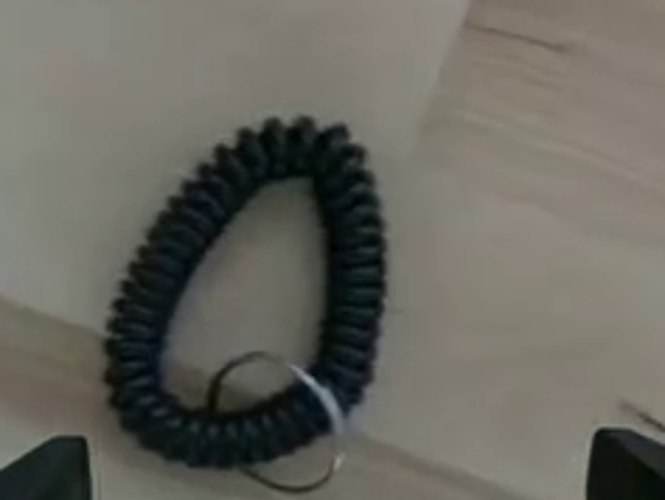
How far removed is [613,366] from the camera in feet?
0.481

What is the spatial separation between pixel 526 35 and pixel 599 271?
0.038 m

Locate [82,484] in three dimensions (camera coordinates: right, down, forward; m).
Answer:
(-0.027, 0.025, 0.094)

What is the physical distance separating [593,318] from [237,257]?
0.057 m

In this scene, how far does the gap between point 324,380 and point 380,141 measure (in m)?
0.039

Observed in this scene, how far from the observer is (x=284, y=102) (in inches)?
5.71

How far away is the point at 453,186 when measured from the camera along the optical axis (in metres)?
0.145

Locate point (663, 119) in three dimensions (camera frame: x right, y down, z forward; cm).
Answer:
(5.0, -2.0, 14.3)

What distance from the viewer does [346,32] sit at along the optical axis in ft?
0.472

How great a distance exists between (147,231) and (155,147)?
1.4 centimetres

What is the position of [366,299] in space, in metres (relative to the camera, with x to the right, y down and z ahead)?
(0.005, 0.008, 0.144)

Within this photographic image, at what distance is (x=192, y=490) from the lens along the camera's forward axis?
151 millimetres

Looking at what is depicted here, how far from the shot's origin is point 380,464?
5.88 inches

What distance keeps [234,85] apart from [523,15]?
45mm

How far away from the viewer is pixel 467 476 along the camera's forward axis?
149mm

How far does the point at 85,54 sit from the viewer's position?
14.6cm

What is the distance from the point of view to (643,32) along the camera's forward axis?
0.467ft
